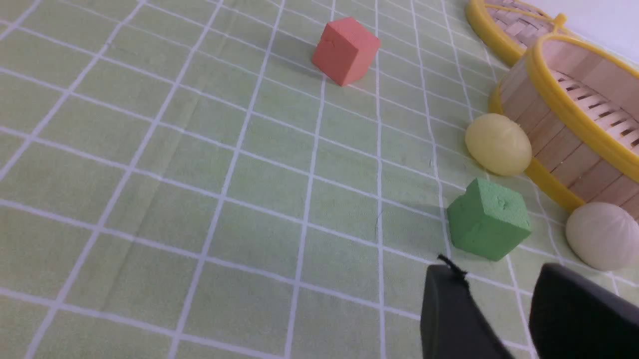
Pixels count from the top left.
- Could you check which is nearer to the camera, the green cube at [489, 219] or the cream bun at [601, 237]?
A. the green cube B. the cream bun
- A
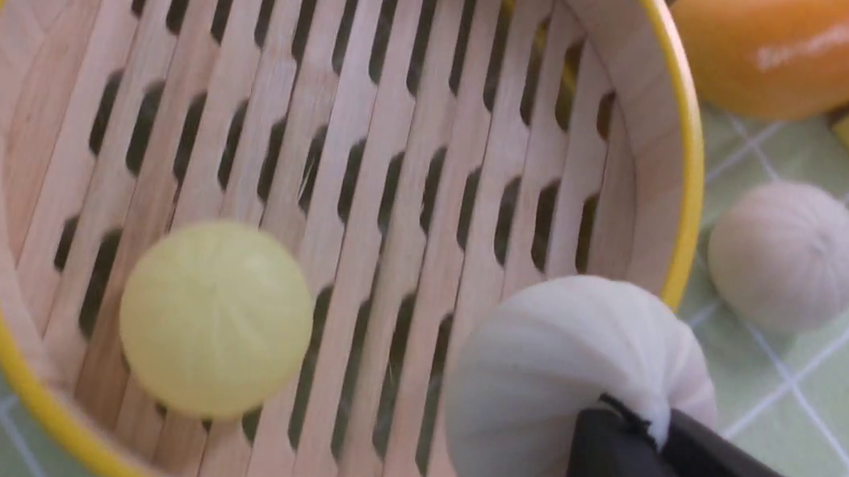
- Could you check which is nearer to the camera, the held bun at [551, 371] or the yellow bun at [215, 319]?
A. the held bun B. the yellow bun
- A
